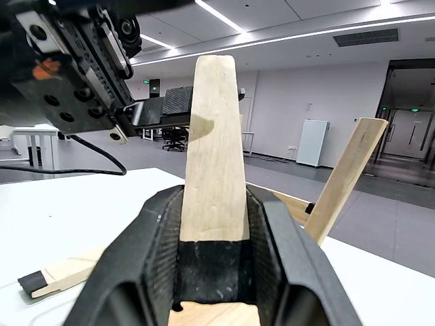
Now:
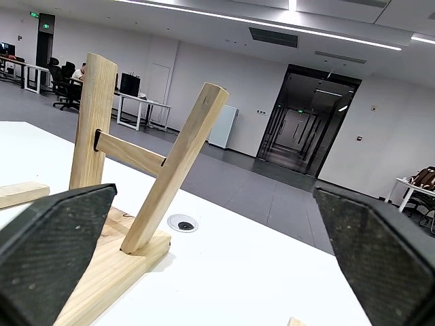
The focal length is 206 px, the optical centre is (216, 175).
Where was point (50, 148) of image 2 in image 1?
hidden
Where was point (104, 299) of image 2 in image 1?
out of view
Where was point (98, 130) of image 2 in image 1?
hidden
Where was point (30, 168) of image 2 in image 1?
hidden
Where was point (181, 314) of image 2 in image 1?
out of view
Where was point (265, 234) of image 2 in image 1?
[428, 287]
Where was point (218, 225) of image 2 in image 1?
[358, 272]
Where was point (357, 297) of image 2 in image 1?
on the gripper
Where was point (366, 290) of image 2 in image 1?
on the gripper
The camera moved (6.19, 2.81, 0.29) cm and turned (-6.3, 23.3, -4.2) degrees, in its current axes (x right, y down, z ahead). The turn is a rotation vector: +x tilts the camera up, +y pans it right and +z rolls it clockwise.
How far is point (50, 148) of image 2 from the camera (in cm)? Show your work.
Match in image 1: hidden, so can't triangulate
Depth ≈ 53.0 cm
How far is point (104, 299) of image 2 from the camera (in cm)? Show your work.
Match in image 1: out of view, so can't triangulate
Depth ≈ 19.3 cm
